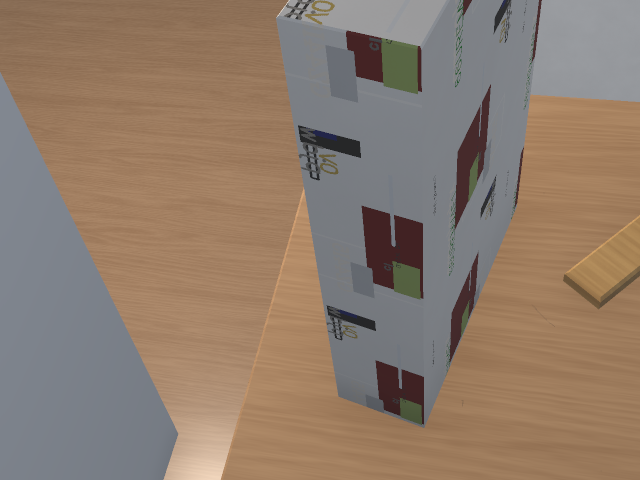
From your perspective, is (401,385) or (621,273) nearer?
(401,385)

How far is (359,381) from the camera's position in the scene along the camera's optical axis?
521 millimetres

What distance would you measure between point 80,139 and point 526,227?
4.581 ft

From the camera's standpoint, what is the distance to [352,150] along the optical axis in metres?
0.363

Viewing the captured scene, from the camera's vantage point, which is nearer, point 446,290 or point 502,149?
point 446,290

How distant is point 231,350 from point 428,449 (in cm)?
99.4

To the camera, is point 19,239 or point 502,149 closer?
point 502,149

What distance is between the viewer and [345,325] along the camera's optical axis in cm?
47.7

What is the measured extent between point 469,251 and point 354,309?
0.085 m

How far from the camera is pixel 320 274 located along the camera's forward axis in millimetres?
448

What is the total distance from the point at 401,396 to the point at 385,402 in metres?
0.018

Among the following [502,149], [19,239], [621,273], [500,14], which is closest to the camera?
[500,14]

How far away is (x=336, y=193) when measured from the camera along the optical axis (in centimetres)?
39.0

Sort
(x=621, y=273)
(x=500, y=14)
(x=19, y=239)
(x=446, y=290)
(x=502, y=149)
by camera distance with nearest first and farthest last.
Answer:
(x=500, y=14) < (x=446, y=290) < (x=502, y=149) < (x=621, y=273) < (x=19, y=239)

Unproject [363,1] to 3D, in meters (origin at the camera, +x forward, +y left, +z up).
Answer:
(0.324, -0.016, 0.087)

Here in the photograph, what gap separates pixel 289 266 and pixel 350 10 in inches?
12.34

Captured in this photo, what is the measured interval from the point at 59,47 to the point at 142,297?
764 mm

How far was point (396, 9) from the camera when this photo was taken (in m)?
0.319

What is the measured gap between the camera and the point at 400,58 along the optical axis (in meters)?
0.313

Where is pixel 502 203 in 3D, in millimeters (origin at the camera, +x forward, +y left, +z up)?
(565, -116, 23)

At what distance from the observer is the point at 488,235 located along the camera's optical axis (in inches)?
21.65

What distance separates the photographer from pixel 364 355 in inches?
19.45

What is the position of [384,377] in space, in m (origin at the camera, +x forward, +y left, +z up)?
(0.504, -0.036, -0.078)
